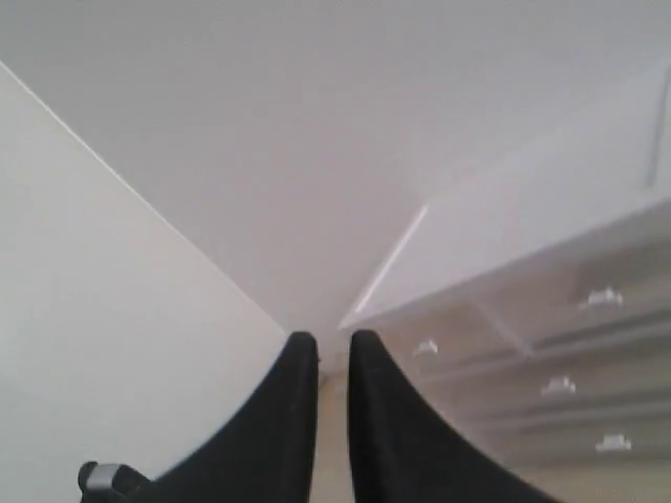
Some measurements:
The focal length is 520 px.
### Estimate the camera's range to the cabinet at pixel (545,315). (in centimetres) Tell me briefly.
I'd say 40.6 cm.

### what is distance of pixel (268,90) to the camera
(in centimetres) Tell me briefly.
I'd estimate 71.8 cm.

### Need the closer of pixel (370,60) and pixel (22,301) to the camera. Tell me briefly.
Pixel (370,60) is nearer.

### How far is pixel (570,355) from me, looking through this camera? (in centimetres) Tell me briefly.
About 42.6 cm.

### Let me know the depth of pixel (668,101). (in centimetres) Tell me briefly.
About 37.9 cm from the camera.

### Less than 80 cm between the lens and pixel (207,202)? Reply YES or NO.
NO

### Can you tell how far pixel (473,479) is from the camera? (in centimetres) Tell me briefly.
Close to 6.4 cm.

